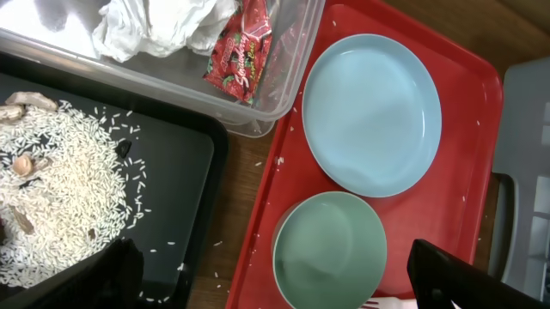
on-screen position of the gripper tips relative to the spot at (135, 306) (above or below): Above
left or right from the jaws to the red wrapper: Left
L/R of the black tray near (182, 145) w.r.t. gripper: Left
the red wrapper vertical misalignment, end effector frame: 1.8 inches up
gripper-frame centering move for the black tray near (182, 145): 3.5 inches left; 1.5 inches down
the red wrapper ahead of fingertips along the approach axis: 8.7 inches
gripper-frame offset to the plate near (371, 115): 4.5 inches right; 1.2 inches down; 9.8 inches forward
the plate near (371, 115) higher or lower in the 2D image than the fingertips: Higher
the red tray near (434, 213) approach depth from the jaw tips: 8.6 inches
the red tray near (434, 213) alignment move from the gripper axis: 8.0 inches right; 6.0 inches down
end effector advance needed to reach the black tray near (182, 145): 6.9 inches
